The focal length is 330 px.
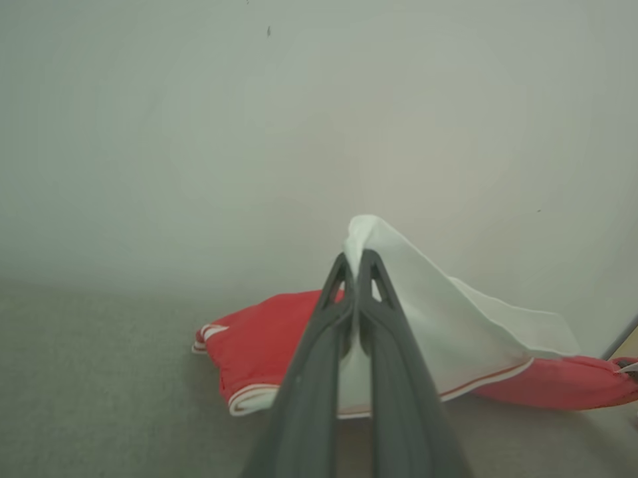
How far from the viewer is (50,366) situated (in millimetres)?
199

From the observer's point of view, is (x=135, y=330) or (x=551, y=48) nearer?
(x=135, y=330)

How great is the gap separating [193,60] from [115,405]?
30.4cm

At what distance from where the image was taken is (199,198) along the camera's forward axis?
38.4 centimetres

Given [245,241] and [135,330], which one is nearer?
[135,330]

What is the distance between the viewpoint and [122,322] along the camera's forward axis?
0.260 meters

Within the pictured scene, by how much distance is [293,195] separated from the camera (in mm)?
421

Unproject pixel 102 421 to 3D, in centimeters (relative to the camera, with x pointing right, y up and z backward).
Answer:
(-11.7, -9.9, -17.6)

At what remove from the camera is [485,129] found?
46.3 cm

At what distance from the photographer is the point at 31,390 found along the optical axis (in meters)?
0.180

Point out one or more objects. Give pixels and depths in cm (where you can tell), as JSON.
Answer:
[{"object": "garment", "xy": [256, 339]}, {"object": "white sleeve", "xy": [456, 312]}, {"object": "pale wall", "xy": [351, 100], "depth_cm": 39.3}]

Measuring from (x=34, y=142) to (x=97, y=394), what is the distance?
0.253m

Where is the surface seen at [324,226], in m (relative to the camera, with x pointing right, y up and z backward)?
(0.008, 0.018, -0.454)

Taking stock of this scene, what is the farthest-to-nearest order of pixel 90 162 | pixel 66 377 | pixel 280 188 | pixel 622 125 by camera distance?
pixel 622 125 → pixel 280 188 → pixel 90 162 → pixel 66 377

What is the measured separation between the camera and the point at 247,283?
451mm

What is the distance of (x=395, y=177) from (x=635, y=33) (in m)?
0.447

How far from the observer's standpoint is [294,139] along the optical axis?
0.391 metres

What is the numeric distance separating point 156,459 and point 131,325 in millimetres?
123
